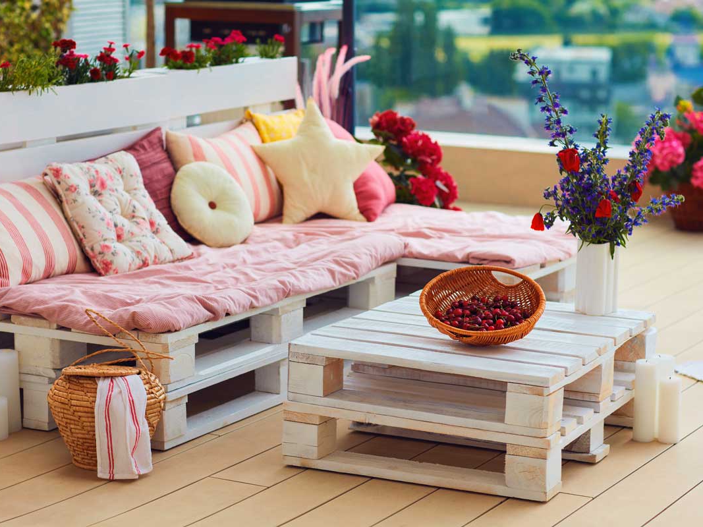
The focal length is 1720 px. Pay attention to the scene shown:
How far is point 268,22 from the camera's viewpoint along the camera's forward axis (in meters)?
9.88

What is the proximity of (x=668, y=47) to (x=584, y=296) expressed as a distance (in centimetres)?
610

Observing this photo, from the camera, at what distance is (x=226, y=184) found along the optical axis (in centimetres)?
607

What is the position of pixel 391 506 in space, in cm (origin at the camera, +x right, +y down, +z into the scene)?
(9, 55, 392)

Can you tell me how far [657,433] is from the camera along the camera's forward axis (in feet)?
15.0

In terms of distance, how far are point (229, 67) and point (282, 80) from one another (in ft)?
1.89

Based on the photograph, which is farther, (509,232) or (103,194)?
(509,232)

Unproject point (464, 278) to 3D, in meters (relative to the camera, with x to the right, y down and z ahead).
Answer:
(0.30, 0.04, 4.56)

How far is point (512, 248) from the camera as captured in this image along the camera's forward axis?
232 inches

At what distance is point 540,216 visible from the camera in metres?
4.34

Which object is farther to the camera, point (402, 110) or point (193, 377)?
point (402, 110)

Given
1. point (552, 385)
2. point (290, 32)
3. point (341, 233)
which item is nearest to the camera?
point (552, 385)

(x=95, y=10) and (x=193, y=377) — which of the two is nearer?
(x=193, y=377)

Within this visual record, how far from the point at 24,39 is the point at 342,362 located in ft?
21.8

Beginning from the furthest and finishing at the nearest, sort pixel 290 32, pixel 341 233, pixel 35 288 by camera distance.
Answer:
pixel 290 32
pixel 341 233
pixel 35 288

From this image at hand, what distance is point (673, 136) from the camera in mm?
8612

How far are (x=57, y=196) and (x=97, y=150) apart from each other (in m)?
0.61

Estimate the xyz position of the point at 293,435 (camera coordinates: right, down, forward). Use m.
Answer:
(-0.14, 0.43, 4.26)

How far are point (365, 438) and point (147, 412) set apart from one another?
2.26ft

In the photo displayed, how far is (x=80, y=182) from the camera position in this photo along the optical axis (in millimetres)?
5242

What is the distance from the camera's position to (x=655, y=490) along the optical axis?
4081mm

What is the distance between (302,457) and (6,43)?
661cm

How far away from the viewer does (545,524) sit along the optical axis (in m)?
3.78
